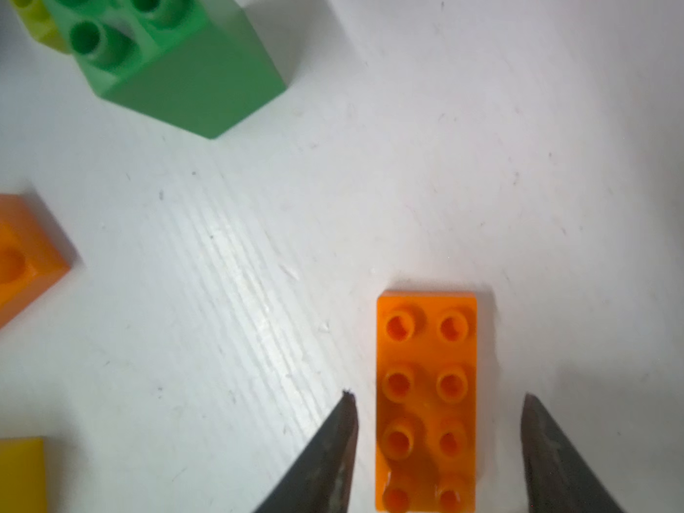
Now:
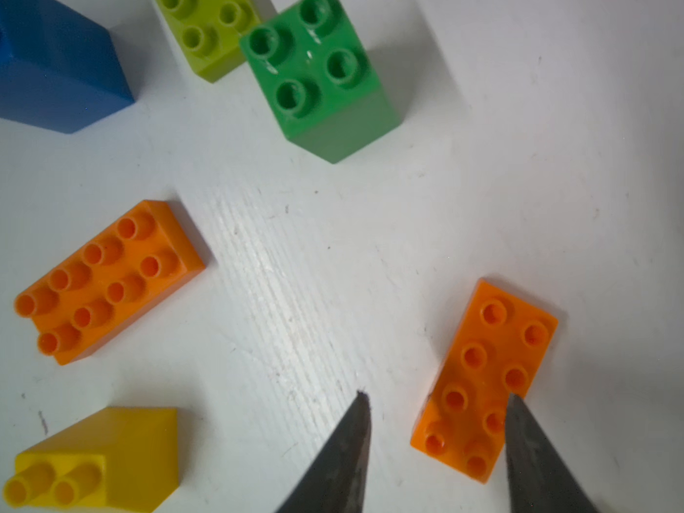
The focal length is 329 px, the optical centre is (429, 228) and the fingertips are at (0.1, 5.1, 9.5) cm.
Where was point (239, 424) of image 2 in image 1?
[118, 450]
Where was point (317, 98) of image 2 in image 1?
[131, 44]
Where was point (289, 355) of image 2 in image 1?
[172, 366]
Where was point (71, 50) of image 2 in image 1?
out of view
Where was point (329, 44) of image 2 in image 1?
out of view
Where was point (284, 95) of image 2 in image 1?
[83, 39]
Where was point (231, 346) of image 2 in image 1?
[104, 359]
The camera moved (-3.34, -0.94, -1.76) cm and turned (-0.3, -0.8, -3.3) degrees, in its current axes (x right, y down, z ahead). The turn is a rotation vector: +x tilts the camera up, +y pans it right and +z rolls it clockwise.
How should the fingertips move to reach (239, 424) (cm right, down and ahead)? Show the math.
Same point in image 1: (118, 450)
Lens distortion: small
Corrected for the turn = (118, 450) rotated by (0.3, 0.8, 3.3) degrees = (116, 427)
Parallax in x = 116 − 239 = -123 px
Pixels from centre = 116 − 429 = -313 px
Depth = (focal length × move right − pixels from centre × move ahead) ÷ parallax = (329 × (-3.34) − (-313) × (-1.76)) ÷ (-123) = (-1098.86 − 550.88) ÷ (-123) = -1649.74 ÷ (-123) = 13.4 cm
Right of the camera ≈ -7.8 cm
Down from the camera ≈ 7.5 cm
From the fingertips = (right, down, depth) − fingertips = (-7.8, 7.5, 13.4) − (0.1, 5.1, 9.5) = (-7.9, 2.4, 3.9) cm
Between the fingers? no
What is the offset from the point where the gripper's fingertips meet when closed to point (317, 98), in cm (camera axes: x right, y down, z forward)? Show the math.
Same point in image 1: (131, 44)
Lens distortion: small
Corrected for the turn = (131, 44) rotated by (0.3, 0.8, 3.3) degrees = (149, 27)
Parallax in x = 149 − 317 = -168 px
Pixels from centre = 149 − 429 = -280 px
Depth = (focal length × move right − pixels from centre × move ahead) ÷ parallax = (329 × (-3.34) − (-280) × (-1.76)) ÷ (-168) = (-1098.86 − 492.8) ÷ (-168) = -1591.66 ÷ (-168) = 9.5 cm
Right of the camera ≈ -3.3 cm
Down from the camera ≈ -3.5 cm
From the fingertips = (right, down, depth) − fingertips = (-3.3, -3.5, 9.5) − (0.1, 5.1, 9.5) = (-3.4, -8.6, 0.0) cm
Between the fingers? no
